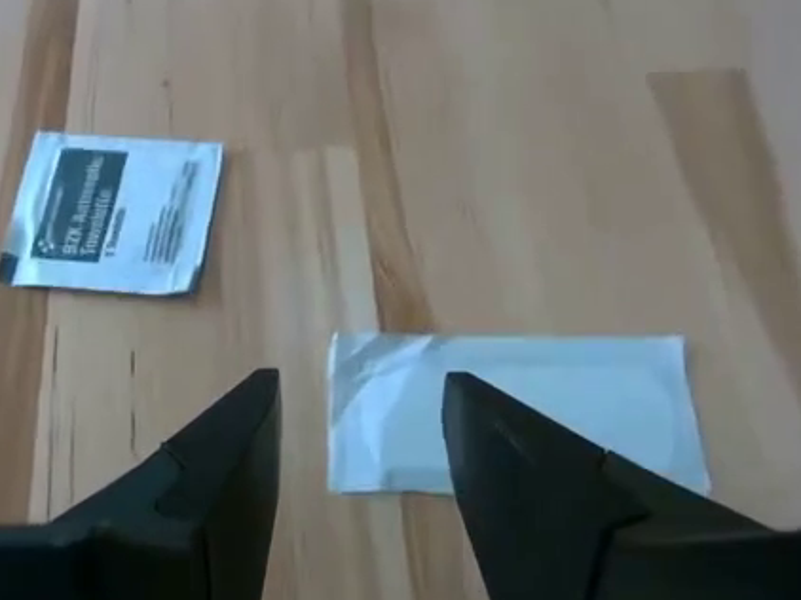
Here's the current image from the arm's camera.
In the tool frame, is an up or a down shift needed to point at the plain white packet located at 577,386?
down
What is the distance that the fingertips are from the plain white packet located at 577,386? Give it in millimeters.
82 mm
